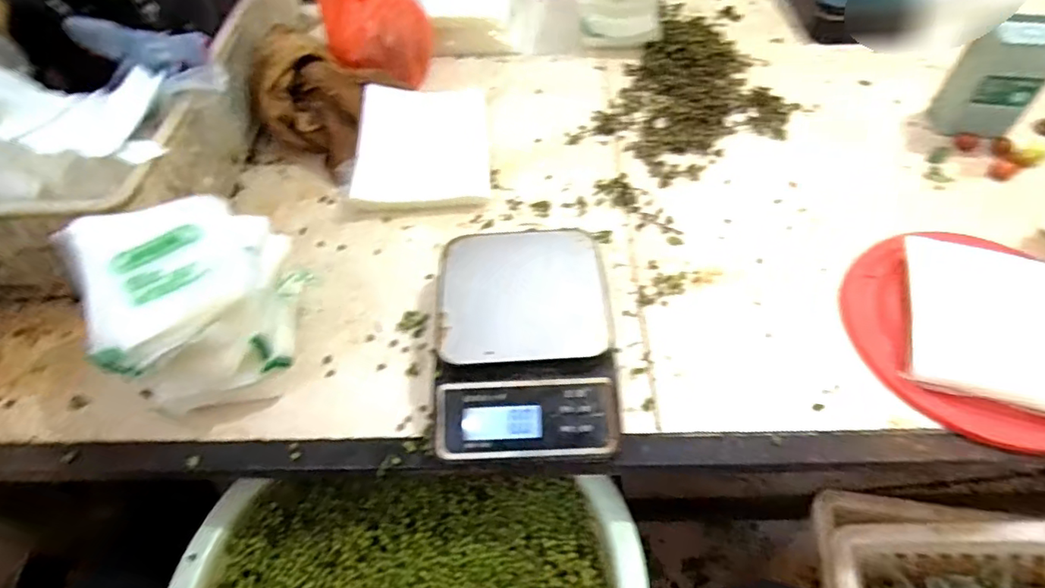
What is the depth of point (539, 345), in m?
0.469
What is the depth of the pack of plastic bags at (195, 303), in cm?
47.2
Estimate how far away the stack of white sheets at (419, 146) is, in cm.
68.6
